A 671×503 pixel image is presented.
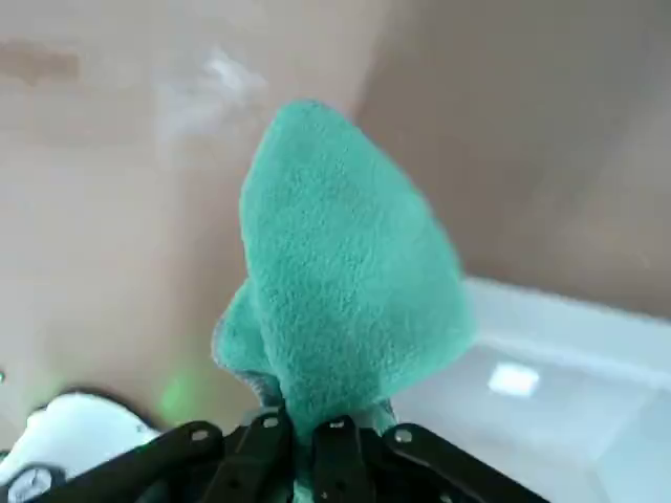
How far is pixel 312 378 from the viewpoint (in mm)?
125

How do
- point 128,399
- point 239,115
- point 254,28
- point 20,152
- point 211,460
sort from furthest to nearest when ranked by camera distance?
point 128,399
point 20,152
point 239,115
point 254,28
point 211,460

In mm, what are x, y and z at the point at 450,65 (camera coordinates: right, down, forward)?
(82, -140, 295)

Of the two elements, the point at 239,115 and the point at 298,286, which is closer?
the point at 298,286

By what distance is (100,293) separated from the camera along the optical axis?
0.442 meters

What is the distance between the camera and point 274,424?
0.108 meters

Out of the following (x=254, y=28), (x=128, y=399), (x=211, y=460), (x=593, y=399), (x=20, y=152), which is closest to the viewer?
(x=211, y=460)

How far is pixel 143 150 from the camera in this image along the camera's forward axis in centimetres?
35.0

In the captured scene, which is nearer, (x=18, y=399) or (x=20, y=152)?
(x=20, y=152)

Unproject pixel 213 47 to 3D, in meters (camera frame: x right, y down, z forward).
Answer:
(-0.093, -0.157, 0.302)

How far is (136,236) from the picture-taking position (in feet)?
1.307

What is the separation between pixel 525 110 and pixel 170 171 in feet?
0.976

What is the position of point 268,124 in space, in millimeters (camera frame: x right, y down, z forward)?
(-55, -108, 329)

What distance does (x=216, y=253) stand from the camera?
40.1cm

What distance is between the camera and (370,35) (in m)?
0.289

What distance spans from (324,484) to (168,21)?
329 millimetres

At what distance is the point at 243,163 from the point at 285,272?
0.238m

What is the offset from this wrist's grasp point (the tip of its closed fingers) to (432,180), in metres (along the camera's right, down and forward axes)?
(0.088, -0.115, 0.186)

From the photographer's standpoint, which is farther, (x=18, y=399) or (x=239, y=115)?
(x=18, y=399)

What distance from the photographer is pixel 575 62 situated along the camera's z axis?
287mm

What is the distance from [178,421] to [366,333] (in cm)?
52.1

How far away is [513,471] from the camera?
457mm

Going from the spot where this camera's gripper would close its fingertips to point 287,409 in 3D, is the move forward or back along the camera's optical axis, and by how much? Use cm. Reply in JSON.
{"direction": "back", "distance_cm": 3.8}

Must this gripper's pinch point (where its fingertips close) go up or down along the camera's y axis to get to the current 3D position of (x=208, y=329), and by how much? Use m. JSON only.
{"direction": "down", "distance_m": 0.031}

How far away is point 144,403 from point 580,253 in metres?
0.546

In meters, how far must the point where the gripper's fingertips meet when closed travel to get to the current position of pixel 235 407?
0.417

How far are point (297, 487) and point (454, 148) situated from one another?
282 millimetres
